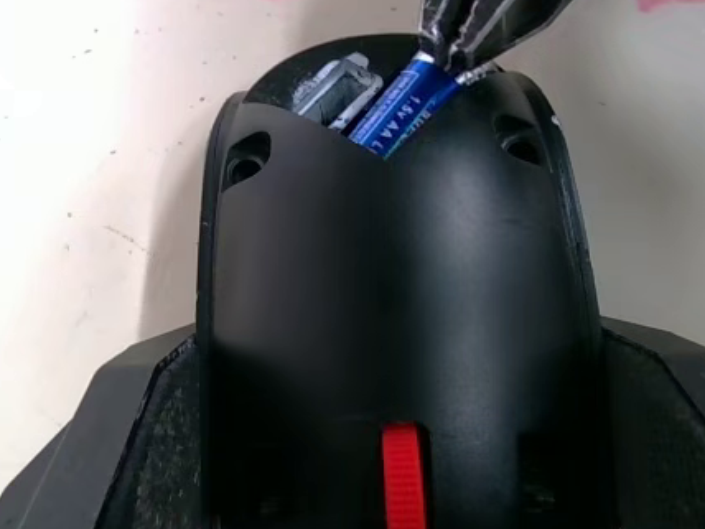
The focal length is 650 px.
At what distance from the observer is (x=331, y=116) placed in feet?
0.317

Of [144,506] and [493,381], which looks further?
[493,381]

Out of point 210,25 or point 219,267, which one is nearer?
point 219,267

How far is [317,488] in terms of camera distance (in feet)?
0.263

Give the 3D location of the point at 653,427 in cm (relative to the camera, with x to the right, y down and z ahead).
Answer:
(3.5, 1.9, 7.5)

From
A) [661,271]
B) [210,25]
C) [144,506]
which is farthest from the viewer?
[210,25]

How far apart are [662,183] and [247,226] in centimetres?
7.8

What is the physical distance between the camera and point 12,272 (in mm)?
119

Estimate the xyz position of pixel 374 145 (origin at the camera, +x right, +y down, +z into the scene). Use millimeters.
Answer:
(3, -17, 93)

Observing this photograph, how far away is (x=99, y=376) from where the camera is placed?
7.4 cm

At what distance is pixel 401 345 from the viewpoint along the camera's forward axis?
0.083 m

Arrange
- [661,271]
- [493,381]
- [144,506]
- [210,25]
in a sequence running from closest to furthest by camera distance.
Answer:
[144,506]
[493,381]
[661,271]
[210,25]

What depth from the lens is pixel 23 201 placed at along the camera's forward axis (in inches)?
4.93

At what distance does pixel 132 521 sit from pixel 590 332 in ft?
0.206

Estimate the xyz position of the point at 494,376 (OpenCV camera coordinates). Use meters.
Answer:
(0.018, 0.014, 0.083)

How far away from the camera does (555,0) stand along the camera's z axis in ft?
0.330

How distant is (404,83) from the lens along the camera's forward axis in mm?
98

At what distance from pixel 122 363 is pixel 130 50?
0.089 meters

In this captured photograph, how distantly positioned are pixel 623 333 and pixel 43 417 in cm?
9.2

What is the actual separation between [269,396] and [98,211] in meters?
0.061

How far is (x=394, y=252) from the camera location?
88 mm

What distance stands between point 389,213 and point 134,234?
56mm

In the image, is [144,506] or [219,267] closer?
[144,506]
